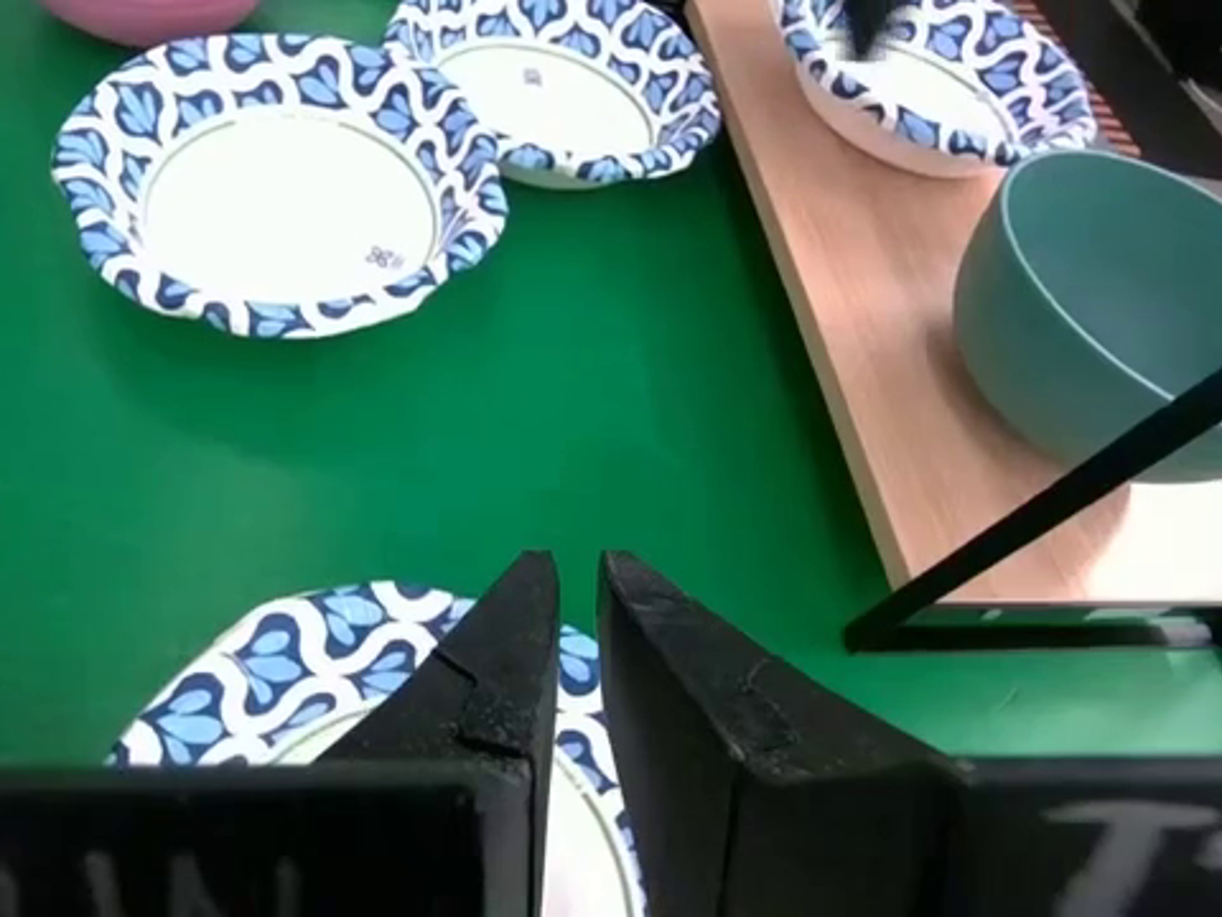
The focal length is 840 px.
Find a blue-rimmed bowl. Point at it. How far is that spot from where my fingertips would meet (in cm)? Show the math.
Where the fingertips would meet: pixel (600, 605), depth ≈ 10.9 cm
Blue-rimmed bowl: pixel (273, 166), depth ≈ 39.0 cm
Forward = object depth - fingertip depth = 39.0 - 10.9 = 28.1 cm
Right of the fingertips ≈ -12.6 cm
Down from the fingertips ≈ -15.8 cm
Distance = √(forward² + right² + down²) = √(28.1² + (-12.6)² + (-15.8)²) = 34.6 cm
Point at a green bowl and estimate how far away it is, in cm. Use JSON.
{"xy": [1126, 281], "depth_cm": 36.3}
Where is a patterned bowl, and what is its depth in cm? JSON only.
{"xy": [963, 100], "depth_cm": 46.6}
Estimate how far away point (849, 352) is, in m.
0.352
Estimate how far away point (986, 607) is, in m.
0.304
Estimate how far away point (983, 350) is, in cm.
32.0
